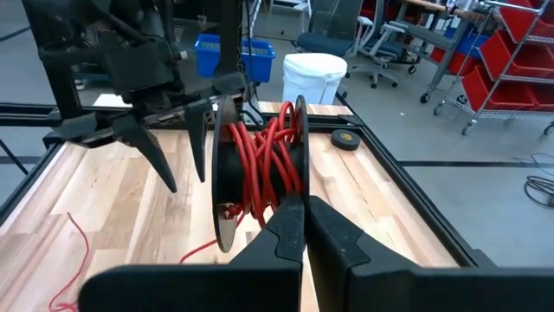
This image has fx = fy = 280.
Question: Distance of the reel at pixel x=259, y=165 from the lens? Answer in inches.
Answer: 4.8 inches from the camera.

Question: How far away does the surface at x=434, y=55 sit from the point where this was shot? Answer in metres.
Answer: 3.358 metres or so.

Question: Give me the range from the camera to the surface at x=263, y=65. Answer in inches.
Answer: Somewhere near 80.4 inches.

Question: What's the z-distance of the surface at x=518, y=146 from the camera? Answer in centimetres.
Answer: 270.6 centimetres from the camera.

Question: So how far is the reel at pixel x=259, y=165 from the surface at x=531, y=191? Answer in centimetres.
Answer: They're about 279.8 centimetres apart.

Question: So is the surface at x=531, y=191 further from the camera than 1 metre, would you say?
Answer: yep

